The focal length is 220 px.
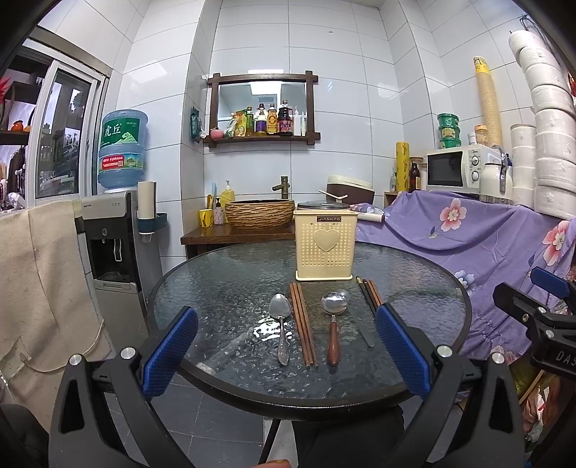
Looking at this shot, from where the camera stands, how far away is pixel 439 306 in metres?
0.35

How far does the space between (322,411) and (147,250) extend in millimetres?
1067

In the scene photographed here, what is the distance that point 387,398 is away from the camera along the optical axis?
17.5cm

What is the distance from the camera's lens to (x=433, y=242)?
0.82 metres

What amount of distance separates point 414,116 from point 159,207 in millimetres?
1782

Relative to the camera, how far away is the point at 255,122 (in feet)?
4.17

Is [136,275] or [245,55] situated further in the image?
[245,55]

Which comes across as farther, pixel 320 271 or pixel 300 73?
pixel 300 73

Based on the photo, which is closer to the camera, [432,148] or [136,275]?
[136,275]

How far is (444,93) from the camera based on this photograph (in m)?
0.99

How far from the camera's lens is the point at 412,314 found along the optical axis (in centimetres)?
33.8

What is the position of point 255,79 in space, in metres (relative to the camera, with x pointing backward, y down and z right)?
(-1.217, -1.132, -0.222)

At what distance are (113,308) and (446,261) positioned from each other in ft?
5.13

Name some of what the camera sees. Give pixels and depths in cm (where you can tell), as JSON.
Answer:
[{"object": "steel spoon", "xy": [282, 324], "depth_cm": 33.3}, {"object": "cream utensil holder", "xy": [325, 250], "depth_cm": 48.8}, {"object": "round glass table", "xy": [201, 287]}, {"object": "wooden-handled spoon", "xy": [334, 324], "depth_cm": 31.5}]

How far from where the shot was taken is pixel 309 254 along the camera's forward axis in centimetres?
49.4

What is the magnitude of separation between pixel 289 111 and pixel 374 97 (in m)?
0.71

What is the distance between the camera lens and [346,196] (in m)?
1.13

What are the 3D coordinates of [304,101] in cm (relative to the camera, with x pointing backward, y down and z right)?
(-132.6, -99.4, 12.5)
